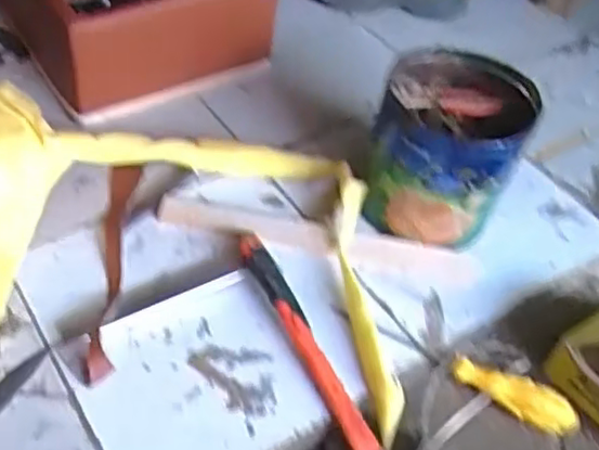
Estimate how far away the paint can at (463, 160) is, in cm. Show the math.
Edge pixels: (477, 54), (419, 241)
Physical size ≈ 20.7 cm
Size in the image = √((477 - 419)² + (241 - 54)²) = 196 px
Focal length ≈ 710 px
Distance from the camera = focal length · physical size / size in the image = 710 · 20.7 / 196 = 75.0 cm
